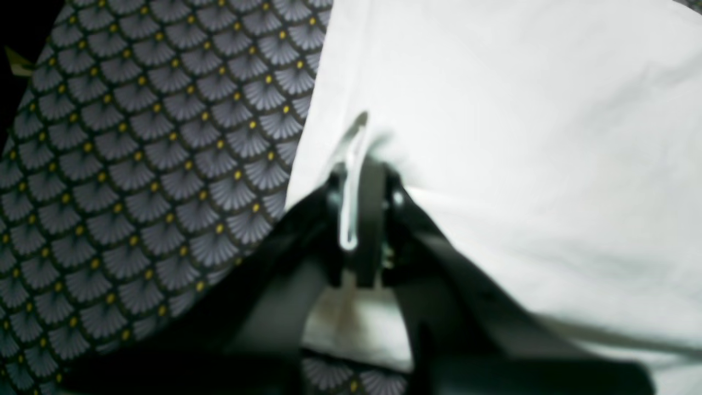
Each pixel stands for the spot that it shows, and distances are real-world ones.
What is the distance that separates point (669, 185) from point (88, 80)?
0.46 metres

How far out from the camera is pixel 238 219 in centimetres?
21.7

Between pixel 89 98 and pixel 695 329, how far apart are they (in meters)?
0.49

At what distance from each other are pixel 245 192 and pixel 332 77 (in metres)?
0.11

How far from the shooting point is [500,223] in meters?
0.21

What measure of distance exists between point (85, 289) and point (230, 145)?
144mm

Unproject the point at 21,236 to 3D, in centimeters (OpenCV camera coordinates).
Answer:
(-24.8, 2.7, 21.5)

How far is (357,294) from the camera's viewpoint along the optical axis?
0.20 meters

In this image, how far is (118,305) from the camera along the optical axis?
0.675 ft

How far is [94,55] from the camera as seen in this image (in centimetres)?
23.8

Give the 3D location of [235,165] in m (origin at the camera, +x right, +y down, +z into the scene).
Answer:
(-0.092, -0.026, 0.224)

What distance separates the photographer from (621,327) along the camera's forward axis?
20.5cm

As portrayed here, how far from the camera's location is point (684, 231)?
214 mm

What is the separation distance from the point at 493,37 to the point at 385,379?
0.27m

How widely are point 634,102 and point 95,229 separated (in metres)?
0.42

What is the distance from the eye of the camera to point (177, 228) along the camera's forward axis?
0.708 ft

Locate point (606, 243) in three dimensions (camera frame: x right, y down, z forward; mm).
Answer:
(180, 31, 213)

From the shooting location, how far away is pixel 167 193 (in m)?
0.22
